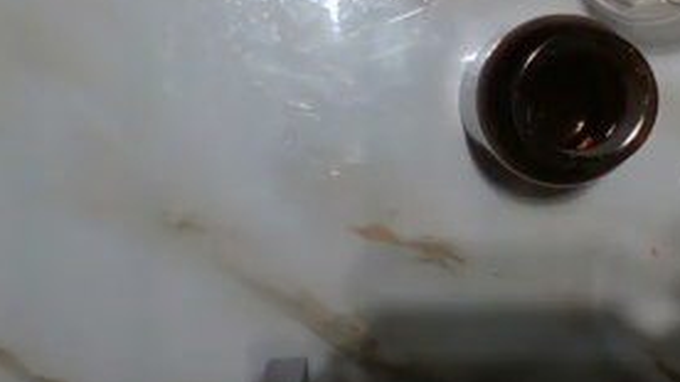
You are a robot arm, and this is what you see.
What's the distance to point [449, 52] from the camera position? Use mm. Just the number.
424
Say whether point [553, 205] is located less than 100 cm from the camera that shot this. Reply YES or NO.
YES
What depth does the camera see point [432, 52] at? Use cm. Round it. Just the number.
42
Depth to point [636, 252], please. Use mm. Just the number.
429
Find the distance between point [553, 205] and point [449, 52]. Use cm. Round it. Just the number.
7
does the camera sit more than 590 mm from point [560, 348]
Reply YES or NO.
NO
